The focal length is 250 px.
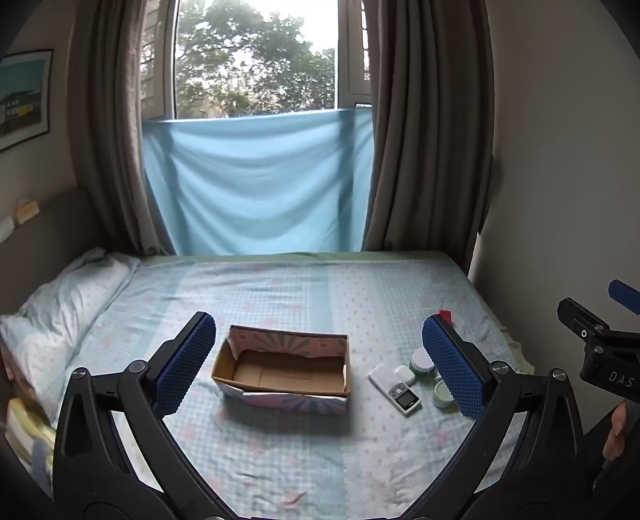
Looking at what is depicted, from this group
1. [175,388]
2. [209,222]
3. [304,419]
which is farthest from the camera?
[209,222]

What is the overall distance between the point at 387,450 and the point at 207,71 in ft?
5.283

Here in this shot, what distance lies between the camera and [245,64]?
0.926 metres

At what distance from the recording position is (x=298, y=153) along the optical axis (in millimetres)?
1120

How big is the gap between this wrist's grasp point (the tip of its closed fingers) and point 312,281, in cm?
82.1

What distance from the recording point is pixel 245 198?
1212 mm

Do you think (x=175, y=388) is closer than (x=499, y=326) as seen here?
Yes

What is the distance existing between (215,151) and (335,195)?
2.131 feet

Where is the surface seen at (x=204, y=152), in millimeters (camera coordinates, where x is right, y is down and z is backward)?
(-584, -467, -1089)

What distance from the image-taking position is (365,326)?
29.16 inches

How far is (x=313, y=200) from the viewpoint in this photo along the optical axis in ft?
4.046

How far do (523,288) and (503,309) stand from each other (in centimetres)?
16.2

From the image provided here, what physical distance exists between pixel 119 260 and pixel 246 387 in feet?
3.254

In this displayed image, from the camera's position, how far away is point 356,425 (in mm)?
463

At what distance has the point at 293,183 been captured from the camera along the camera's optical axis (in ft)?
3.899

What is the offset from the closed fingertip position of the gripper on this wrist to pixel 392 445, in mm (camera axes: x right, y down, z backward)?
(164, 419, -273)

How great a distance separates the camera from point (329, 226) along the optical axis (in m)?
1.316

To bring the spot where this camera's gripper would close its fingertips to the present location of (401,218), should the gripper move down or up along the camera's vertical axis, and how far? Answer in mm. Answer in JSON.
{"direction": "up", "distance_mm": 154}

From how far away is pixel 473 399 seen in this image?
64mm

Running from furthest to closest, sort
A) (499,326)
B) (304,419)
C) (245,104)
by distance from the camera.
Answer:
(245,104)
(499,326)
(304,419)

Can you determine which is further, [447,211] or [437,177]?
[447,211]

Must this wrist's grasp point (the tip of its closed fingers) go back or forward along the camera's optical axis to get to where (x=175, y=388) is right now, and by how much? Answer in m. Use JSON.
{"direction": "back", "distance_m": 0.060}

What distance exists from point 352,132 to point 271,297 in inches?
32.33

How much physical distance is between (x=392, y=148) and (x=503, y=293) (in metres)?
0.795

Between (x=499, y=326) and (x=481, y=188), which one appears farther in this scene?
(x=481, y=188)

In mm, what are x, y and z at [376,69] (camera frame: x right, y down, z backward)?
(231, -719, -806)

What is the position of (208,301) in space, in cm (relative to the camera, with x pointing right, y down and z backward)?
(-41.4, 20.9, -83.3)
